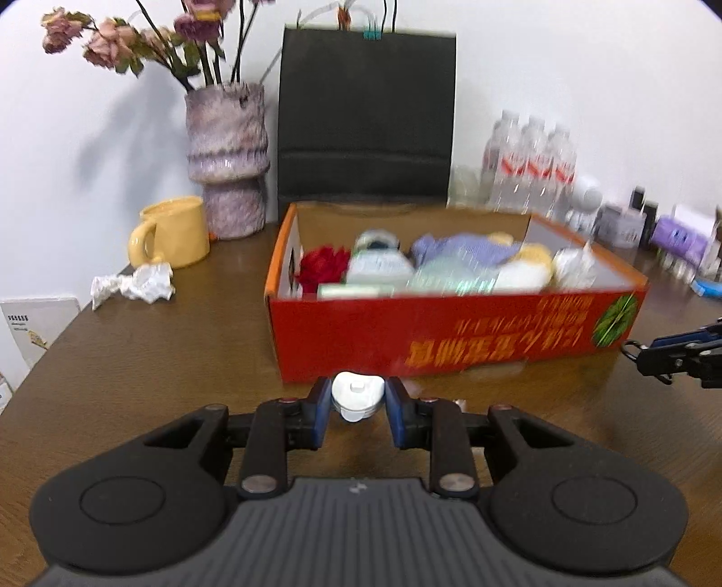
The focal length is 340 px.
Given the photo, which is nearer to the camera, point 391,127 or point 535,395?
point 535,395

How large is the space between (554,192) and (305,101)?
1.638 feet

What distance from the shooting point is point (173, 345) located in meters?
0.268

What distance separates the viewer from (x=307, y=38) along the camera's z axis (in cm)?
37.1

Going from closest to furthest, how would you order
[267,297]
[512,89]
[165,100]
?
1. [267,297]
2. [165,100]
3. [512,89]

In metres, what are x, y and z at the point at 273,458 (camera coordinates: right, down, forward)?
(-0.020, 0.035, 0.069)

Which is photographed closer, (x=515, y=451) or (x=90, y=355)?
(x=515, y=451)

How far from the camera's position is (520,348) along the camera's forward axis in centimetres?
24.1

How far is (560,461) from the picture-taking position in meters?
0.059

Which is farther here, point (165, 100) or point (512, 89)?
point (512, 89)

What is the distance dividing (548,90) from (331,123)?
46.8 centimetres

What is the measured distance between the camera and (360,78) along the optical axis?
40.7 cm

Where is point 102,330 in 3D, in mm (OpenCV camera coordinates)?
(-271, 29, 279)

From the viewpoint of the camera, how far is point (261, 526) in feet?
0.152

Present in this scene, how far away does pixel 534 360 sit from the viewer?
0.252 metres

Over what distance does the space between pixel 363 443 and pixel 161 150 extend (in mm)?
627

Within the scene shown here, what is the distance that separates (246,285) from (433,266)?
0.219 m

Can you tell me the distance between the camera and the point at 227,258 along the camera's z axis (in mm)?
438

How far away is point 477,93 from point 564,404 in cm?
56.5

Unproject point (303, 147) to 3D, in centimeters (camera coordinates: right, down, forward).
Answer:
(-8.2, -22.2, 44.5)

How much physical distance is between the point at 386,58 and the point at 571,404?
1.588 feet

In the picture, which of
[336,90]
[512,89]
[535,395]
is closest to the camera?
[535,395]

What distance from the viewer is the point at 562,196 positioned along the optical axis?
582mm
